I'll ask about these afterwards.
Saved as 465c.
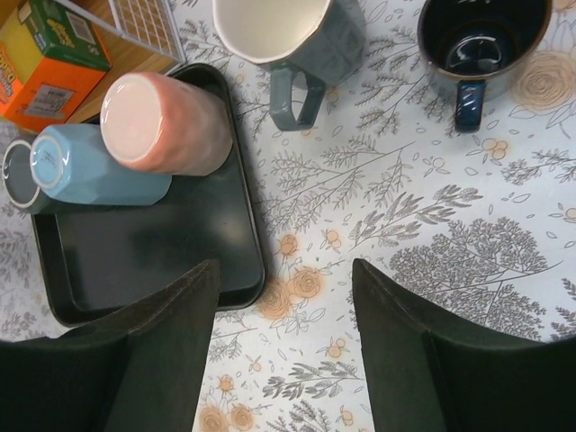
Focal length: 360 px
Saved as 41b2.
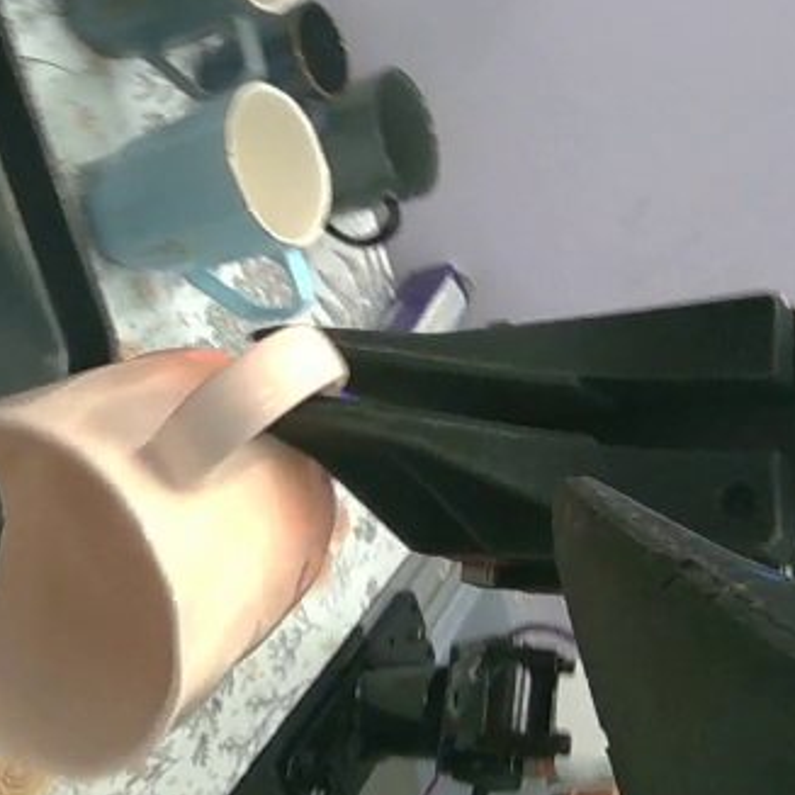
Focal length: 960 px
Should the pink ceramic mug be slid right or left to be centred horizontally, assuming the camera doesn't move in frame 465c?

Right

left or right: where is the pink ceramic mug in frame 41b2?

Left

